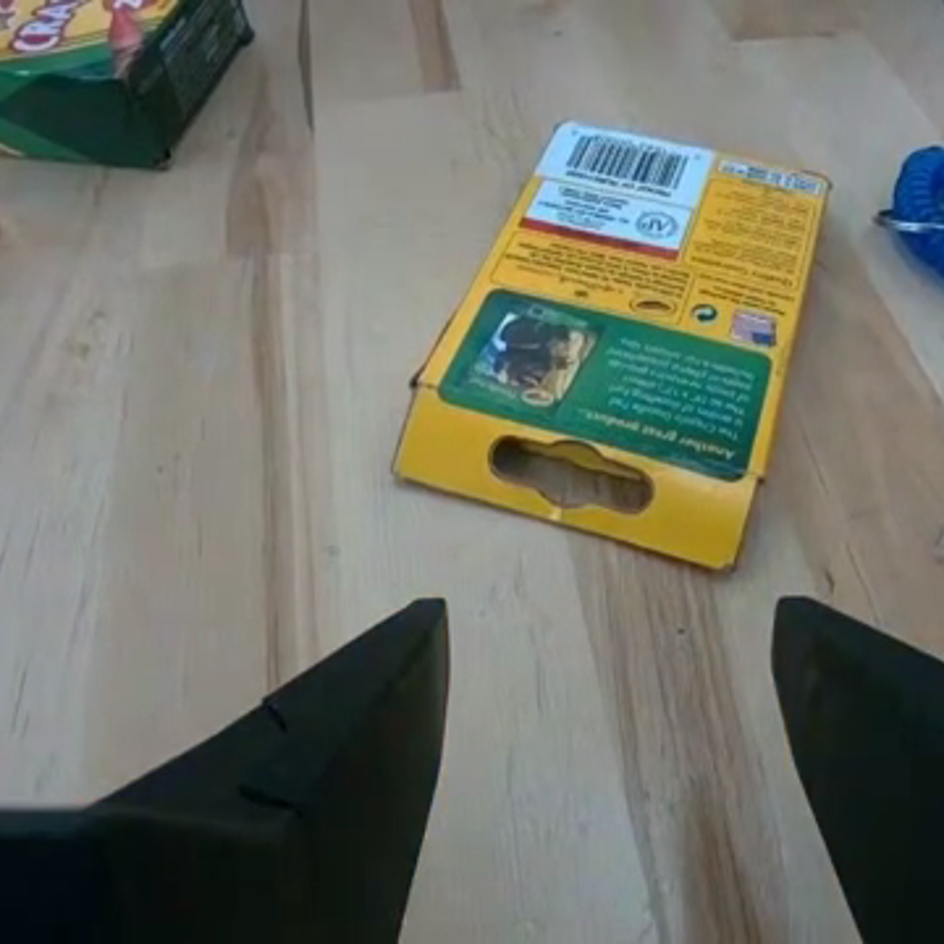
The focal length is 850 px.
What vertical correction in the tool frame aligns the tool tip with the flat yellow-and-green crayon box at pixel 617,355? A rough figure will do.
Up: 20 mm.
Forward gap along the tool axis between gripper tips and the flat yellow-and-green crayon box at pixel 617,355? A rough figure will do.
76 mm.
